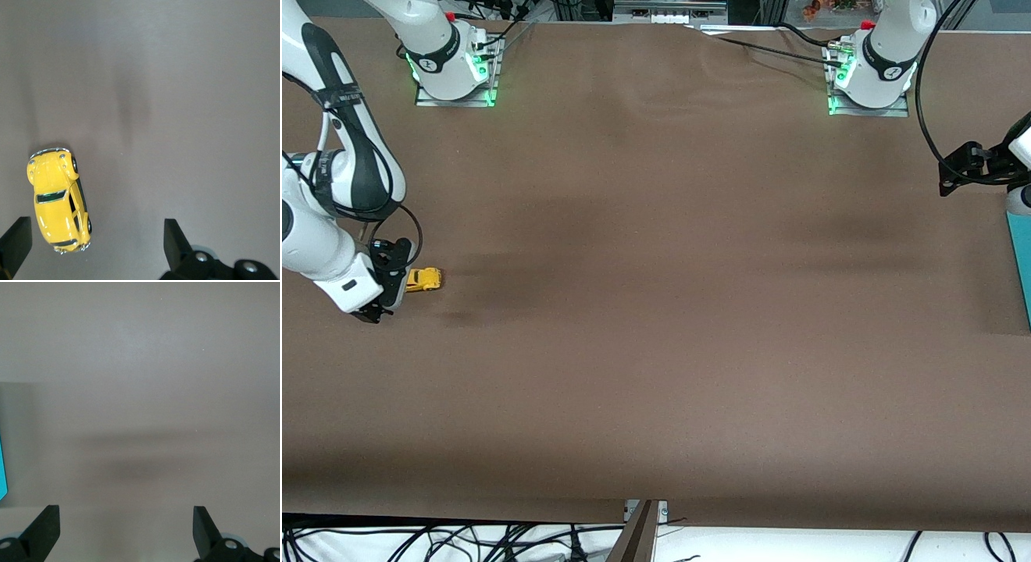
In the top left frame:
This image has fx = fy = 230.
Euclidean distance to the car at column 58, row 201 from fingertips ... 6 cm
